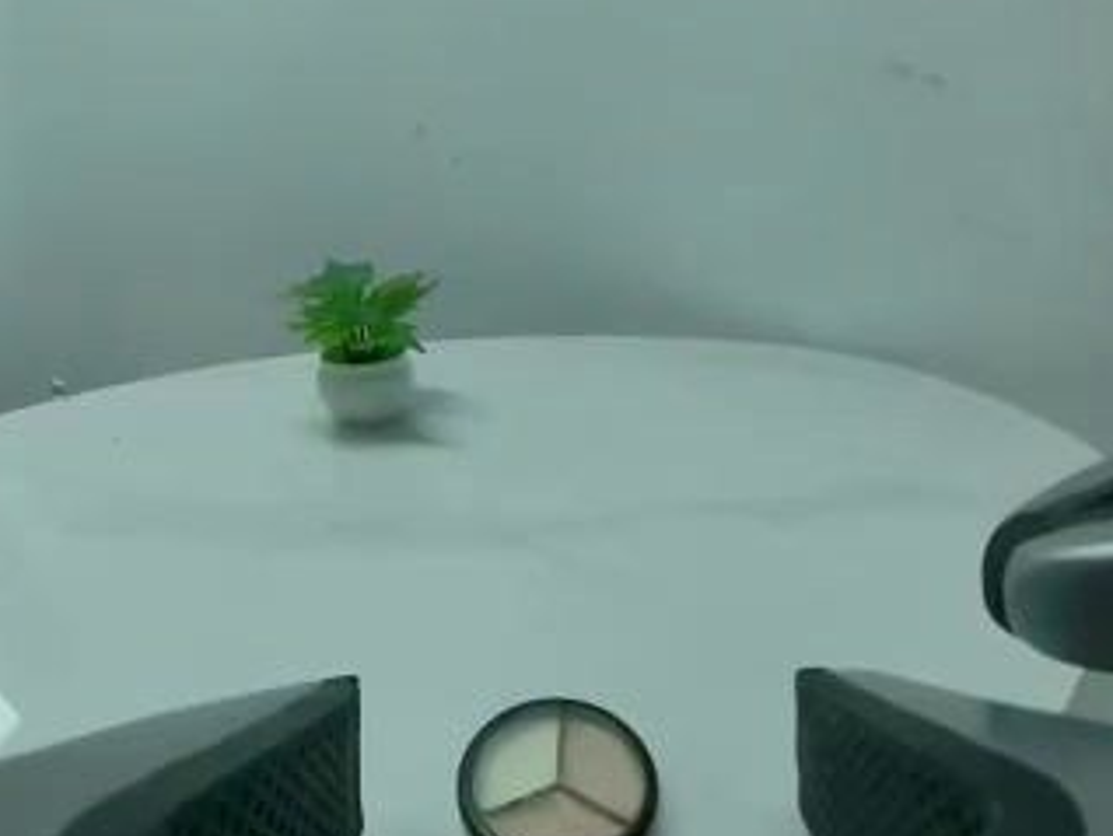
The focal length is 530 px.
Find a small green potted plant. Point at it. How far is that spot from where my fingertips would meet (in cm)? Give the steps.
Where the fingertips would meet: pixel (614, 657), depth ≈ 11.0 cm
Small green potted plant: pixel (355, 320), depth ≈ 30.6 cm
Forward = object depth - fingertip depth = 30.6 - 11.0 = 19.6 cm
Right of the fingertips ≈ -14.5 cm
Down from the fingertips ≈ -11.2 cm
Distance = √(forward² + right² + down²) = √(19.6² + (-14.5)² + (-11.2)²) = 26.8 cm
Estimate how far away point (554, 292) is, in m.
0.67
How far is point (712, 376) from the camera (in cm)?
47.5
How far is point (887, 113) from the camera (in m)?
0.49
